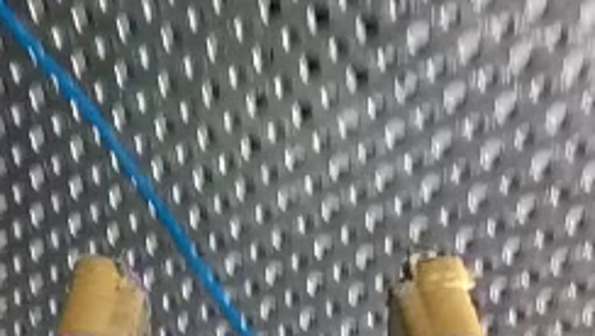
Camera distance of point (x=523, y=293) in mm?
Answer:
328 millimeters.
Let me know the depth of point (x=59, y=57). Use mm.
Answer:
320 millimeters.
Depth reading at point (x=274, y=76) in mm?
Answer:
308 millimeters.
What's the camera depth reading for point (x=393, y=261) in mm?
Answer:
333 millimeters.
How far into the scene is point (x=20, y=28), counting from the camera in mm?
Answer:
318 millimeters.
